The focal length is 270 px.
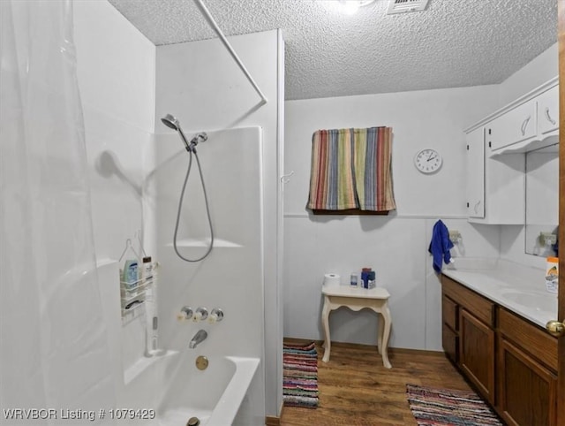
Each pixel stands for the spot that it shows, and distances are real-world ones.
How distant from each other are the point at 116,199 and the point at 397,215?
2.38 metres

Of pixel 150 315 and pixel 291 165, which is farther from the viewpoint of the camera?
pixel 291 165

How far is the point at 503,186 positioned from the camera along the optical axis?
2234 mm

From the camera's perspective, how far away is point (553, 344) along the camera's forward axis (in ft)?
4.06

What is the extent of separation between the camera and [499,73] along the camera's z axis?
7.57 ft

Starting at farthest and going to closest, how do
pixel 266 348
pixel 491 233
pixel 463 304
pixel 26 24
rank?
pixel 491 233 > pixel 463 304 > pixel 266 348 > pixel 26 24

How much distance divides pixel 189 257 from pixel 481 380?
7.20 ft

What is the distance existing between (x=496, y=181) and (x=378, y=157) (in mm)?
984

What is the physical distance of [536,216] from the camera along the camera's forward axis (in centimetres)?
209

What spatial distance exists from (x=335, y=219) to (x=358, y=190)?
38 centimetres

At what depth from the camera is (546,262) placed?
1.96 m

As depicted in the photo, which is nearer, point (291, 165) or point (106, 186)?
point (106, 186)

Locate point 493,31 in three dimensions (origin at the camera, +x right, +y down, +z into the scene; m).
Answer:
(1.40, -1.20, 1.77)

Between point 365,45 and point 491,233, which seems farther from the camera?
point 491,233

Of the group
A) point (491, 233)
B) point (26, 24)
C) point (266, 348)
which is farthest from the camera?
point (491, 233)

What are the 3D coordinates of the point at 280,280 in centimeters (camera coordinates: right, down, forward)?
(-1, 45, 177)

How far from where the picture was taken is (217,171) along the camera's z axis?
174 centimetres

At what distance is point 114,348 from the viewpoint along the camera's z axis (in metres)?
1.33

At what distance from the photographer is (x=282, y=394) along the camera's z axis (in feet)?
6.40

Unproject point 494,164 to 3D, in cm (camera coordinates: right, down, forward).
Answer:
(179, -41, 225)

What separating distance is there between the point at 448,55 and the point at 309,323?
2666mm

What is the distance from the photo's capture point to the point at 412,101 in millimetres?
2629

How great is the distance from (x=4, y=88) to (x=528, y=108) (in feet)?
8.50
